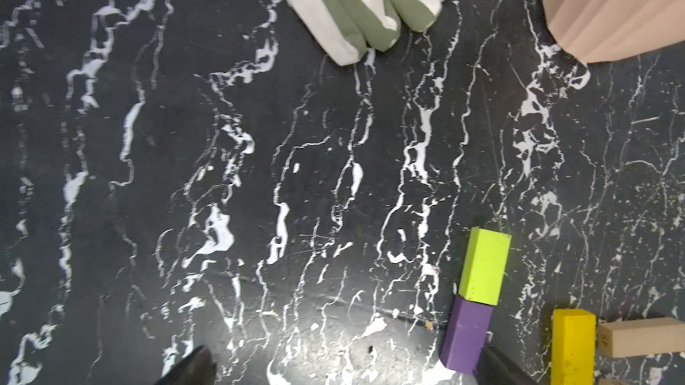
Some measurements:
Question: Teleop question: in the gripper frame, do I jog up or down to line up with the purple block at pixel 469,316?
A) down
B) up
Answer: A

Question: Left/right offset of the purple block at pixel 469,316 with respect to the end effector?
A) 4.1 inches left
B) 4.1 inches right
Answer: B

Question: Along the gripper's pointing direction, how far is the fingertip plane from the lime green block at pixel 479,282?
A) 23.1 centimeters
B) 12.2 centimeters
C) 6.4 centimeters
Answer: B

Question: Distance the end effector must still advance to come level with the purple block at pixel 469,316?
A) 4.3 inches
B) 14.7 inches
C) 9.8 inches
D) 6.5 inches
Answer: A

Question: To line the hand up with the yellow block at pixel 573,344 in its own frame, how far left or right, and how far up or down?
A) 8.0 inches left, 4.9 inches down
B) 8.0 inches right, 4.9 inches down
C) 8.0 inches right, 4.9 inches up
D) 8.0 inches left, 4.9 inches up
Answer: B

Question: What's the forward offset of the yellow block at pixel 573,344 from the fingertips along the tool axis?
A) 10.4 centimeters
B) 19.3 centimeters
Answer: A

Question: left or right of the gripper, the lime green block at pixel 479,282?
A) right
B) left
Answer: A

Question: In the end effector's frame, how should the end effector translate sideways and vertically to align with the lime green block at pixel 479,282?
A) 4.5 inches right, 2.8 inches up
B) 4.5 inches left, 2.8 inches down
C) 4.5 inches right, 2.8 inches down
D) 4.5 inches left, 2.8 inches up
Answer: C

